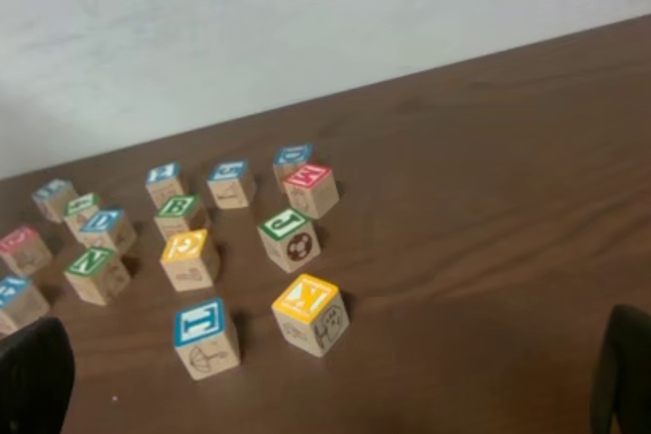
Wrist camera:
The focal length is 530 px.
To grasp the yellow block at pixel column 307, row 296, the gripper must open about 1.1 inches.
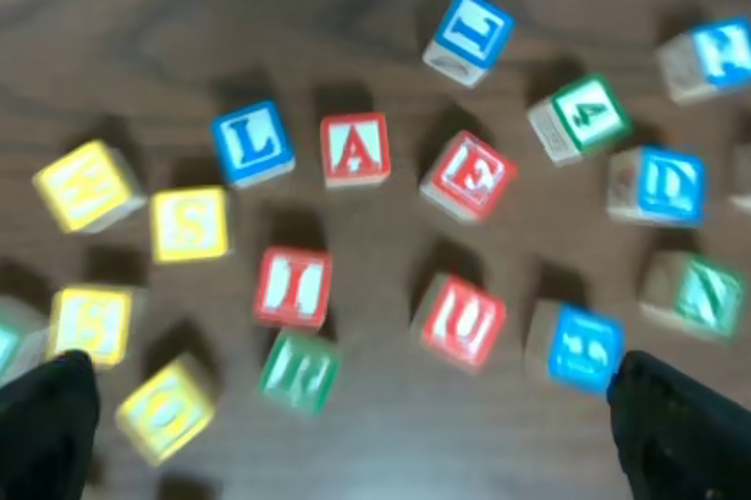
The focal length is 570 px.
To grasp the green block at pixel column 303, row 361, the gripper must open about 1.2 inches.
